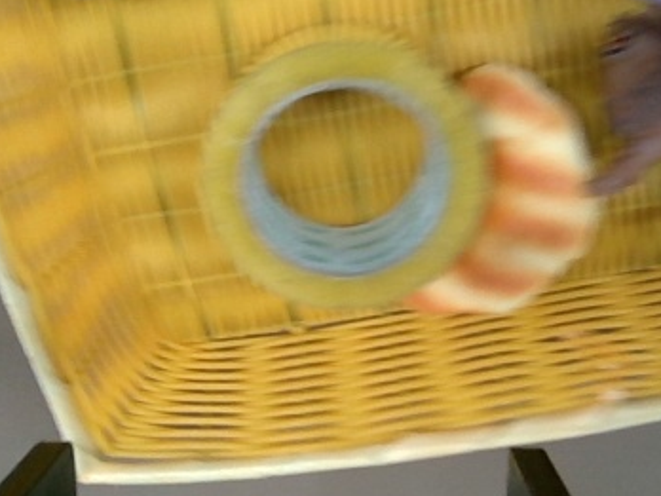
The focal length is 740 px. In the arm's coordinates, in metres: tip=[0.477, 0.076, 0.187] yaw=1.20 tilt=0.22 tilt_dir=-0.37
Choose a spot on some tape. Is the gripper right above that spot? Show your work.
Tape: at (342, 171)
Going straight down, the gripper lands at: (319, 191)
Offset right in the image ~ 0.011 m
Offset up in the image ~ 0.010 m
Image right, in the arm's axes = (cos(yaw), sin(yaw)) = (cos(1.20), sin(1.20)) = (0.362, 0.932)
Image up, in the arm's axes = (-sin(yaw), cos(yaw)) = (-0.932, 0.362)
Move = offset right * image right + offset up * image up = 0.011 * (0.362, 0.932) + 0.010 * (-0.932, 0.362) = (-0.005, 0.014) m
Goal = tip + move = (0.477, 0.076) + (-0.005, 0.014) = (0.472, 0.090) m
Distance to move = sqrt((-0.005)**2 + 0.014**2) = 0.015 m
Lined up (within 0.02 m)? 0.015 < 0.02, so yes
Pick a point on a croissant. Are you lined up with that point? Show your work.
Croissant: at (523, 215)
Going straight down, the gripper lands at: (319, 191)
Offset right in the image ~ 0.086 m
Offset up in the image ~ 0.001 m
Image right, in the arm's axes = (cos(yaw), sin(yaw)) = (cos(1.20), sin(1.20)) = (0.362, 0.932)
Image up, in the arm's axes = (-sin(yaw), cos(yaw)) = (-0.932, 0.362)
Move = offset right * image right + offset up * image up = 0.086 * (0.362, 0.932) + 0.001 * (-0.932, 0.362) = (0.030, 0.081) m
Goal = tip + move = (0.477, 0.076) + (0.030, 0.081) = (0.507, 0.157) m
Distance to move = sqrt(0.030**2 + 0.081**2) = 0.086 m
Lined up (within 0.02 m)? 0.086 >= 0.02, so no
